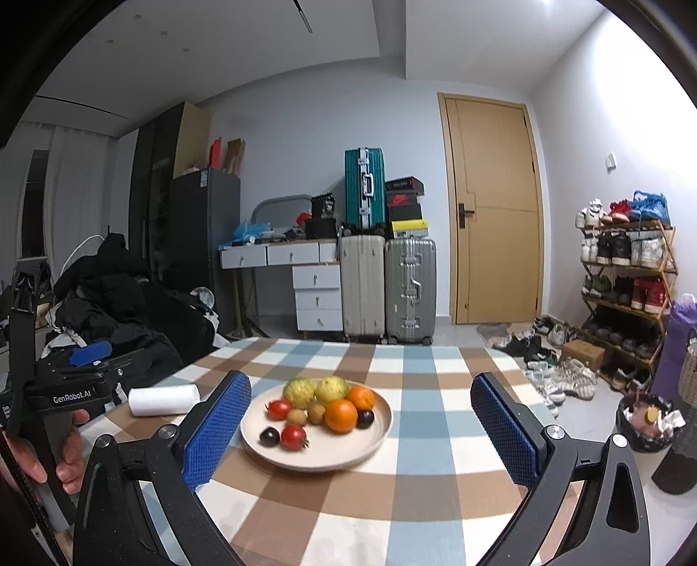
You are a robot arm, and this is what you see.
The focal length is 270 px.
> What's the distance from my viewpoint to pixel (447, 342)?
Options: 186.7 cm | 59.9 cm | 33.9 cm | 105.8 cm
186.7 cm
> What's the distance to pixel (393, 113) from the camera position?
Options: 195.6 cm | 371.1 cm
195.6 cm
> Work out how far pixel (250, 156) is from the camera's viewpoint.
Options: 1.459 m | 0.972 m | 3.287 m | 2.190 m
2.190 m
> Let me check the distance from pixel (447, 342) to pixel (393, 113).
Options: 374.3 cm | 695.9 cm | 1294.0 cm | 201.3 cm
201.3 cm
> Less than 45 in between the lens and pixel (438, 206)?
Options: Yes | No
No
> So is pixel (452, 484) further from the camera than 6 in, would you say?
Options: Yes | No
Yes
